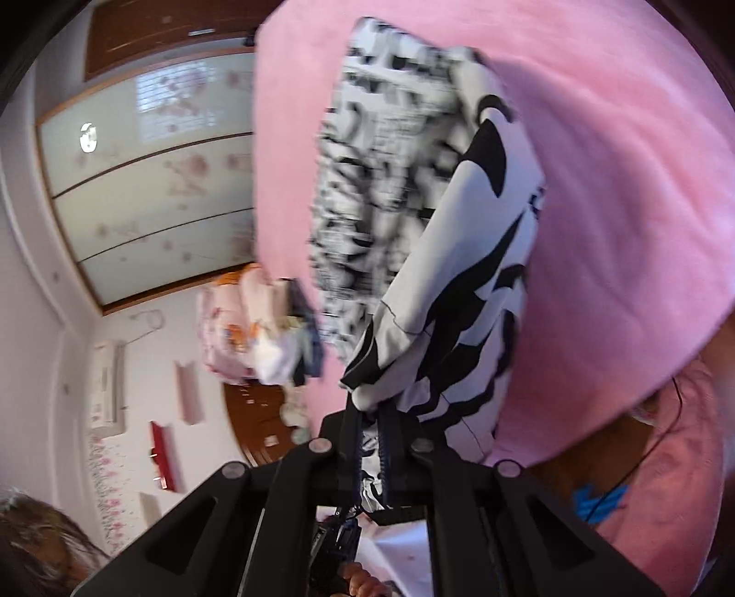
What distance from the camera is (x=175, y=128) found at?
1497 millimetres

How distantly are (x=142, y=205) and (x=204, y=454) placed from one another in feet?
6.986

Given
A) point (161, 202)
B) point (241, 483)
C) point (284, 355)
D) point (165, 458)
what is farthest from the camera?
point (161, 202)

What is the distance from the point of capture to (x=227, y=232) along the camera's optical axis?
2481 mm

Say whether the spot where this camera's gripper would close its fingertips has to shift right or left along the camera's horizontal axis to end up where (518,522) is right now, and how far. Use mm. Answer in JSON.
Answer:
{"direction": "right", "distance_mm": 34}

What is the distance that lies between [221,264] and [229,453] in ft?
6.417

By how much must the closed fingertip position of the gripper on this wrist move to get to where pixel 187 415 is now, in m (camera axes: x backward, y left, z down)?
(-1.585, 1.373, 0.728)

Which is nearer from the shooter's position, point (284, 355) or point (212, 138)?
point (284, 355)

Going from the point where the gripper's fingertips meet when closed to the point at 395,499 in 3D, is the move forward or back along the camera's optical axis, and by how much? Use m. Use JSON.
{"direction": "back", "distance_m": 0.062}

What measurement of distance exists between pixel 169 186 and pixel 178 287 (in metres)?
1.104

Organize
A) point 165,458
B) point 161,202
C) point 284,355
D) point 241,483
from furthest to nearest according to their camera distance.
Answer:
point 161,202 → point 165,458 → point 284,355 → point 241,483

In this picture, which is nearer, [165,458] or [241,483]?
[241,483]

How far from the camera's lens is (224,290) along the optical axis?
5.694 feet

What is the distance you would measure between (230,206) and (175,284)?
3.478 feet

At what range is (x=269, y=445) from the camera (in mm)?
1567

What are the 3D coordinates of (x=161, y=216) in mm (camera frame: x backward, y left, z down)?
(-1956, 1894, -890)

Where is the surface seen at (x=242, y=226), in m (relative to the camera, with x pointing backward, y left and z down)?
(-2.531, 1.260, -0.877)

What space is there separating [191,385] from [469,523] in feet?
7.831

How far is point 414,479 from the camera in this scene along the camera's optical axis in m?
0.070

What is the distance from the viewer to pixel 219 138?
1.786 metres

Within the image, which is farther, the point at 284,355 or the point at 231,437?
the point at 231,437

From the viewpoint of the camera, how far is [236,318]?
1.592m

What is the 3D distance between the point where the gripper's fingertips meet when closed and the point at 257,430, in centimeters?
180.9

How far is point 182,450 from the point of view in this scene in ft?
5.041

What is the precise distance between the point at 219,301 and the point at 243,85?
5.706 feet

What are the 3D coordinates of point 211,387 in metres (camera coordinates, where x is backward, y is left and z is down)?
(-1.906, 1.229, 0.571)

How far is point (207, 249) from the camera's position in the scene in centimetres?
249.5
